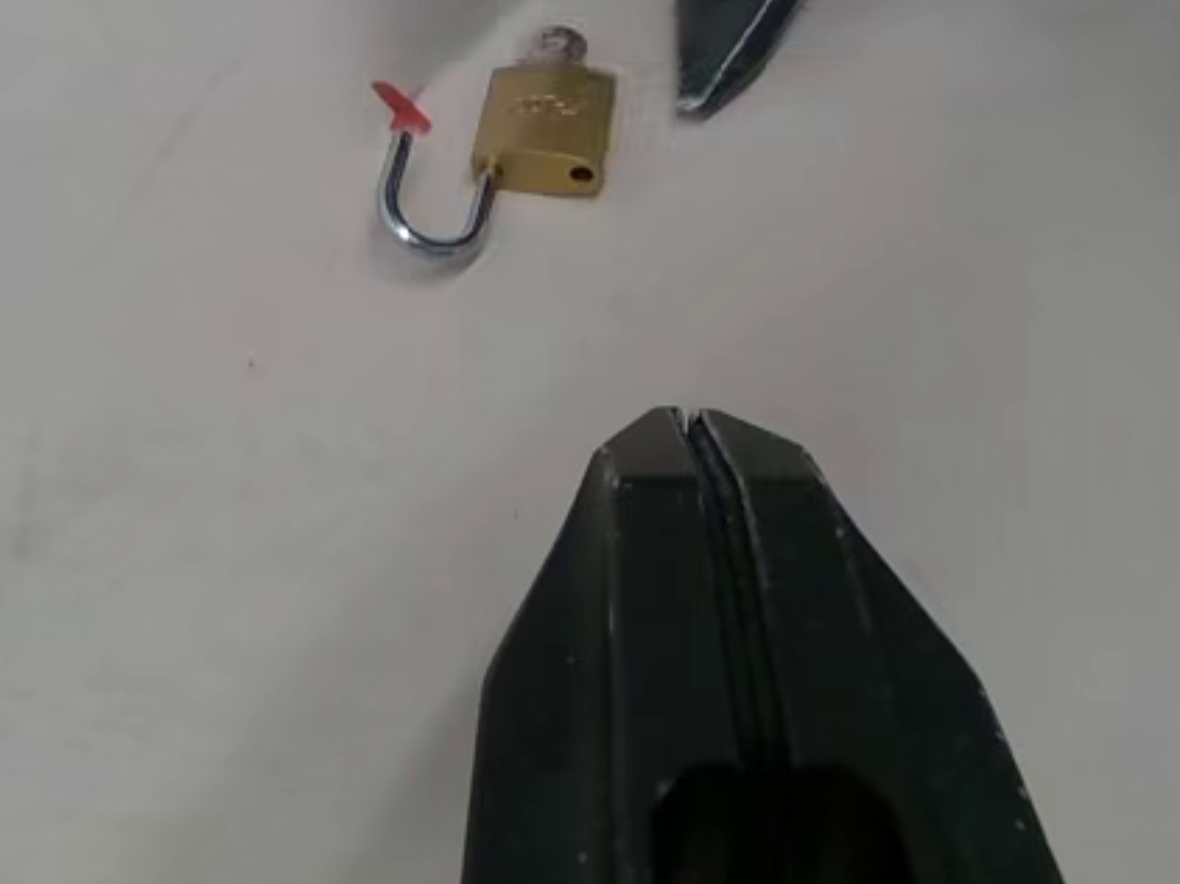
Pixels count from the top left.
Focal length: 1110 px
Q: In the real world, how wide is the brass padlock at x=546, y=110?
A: About 2 cm across.
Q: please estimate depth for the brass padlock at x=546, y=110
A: Maybe 19 cm.
